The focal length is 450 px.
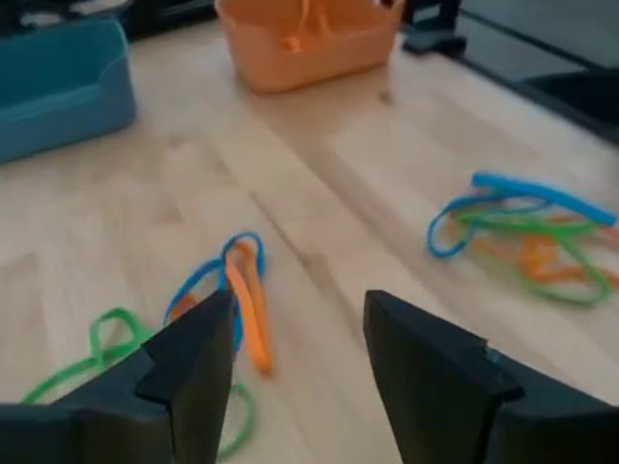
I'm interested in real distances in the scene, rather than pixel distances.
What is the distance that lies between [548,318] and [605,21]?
2.73m

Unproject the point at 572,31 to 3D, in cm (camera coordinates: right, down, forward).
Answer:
(125.1, -96.4, 231.1)

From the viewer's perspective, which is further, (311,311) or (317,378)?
(311,311)

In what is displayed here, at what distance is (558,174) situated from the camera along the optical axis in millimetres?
306

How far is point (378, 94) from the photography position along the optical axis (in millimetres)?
385

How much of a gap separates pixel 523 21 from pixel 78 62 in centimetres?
257.1

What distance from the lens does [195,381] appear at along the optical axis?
0.07 m

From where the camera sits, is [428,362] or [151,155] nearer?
[428,362]

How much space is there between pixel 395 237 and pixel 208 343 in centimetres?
20.7

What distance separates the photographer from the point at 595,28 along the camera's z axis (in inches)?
91.44

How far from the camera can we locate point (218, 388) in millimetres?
82

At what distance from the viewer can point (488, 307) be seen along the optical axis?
0.24 meters

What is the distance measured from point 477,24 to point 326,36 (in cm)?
231.0

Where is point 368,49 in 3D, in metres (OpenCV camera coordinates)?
(0.049, -0.155, 0.393)

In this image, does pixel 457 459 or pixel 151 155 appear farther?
pixel 151 155

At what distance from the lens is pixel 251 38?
1.155 ft

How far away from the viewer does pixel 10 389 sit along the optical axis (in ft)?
0.67

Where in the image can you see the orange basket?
(307, 41)
